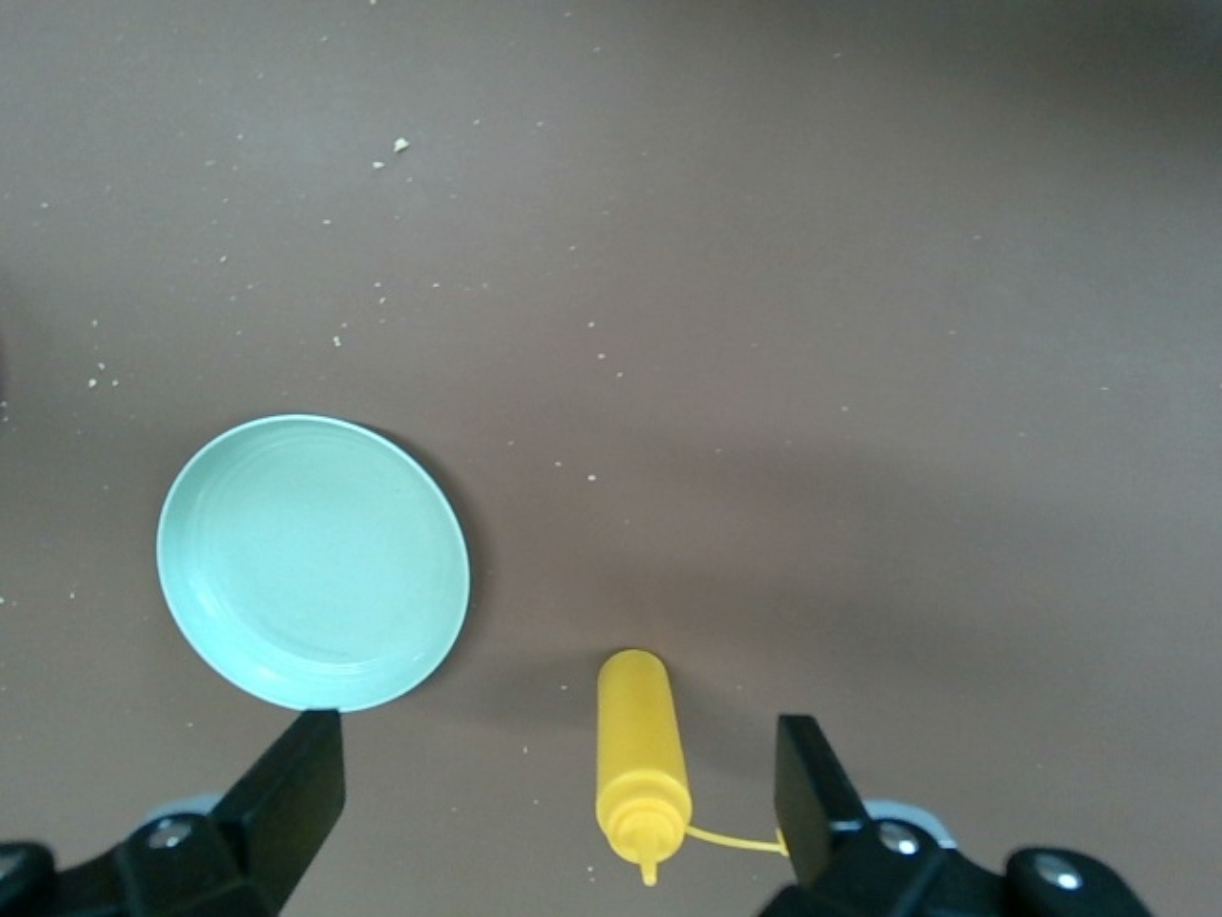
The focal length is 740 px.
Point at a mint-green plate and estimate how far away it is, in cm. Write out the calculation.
Location: (316, 572)
Endpoints: (157, 562), (468, 562)
Span in the image = 468 - 157 = 311 px
True span ≈ 19.8 cm
Depth = focal length × true span / span in the image = 740 × 19.8 / 311 = 47.1 cm
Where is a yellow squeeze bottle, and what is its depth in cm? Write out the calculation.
Location: (642, 803)
Endpoints: (598, 767), (684, 767)
Span in the image = 684 - 598 = 86 px
True span ≈ 4.5 cm
Depth = focal length × true span / span in the image = 740 × 4.5 / 86 = 38.7 cm
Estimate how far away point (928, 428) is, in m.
0.460
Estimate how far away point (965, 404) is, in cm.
45.6
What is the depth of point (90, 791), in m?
0.533
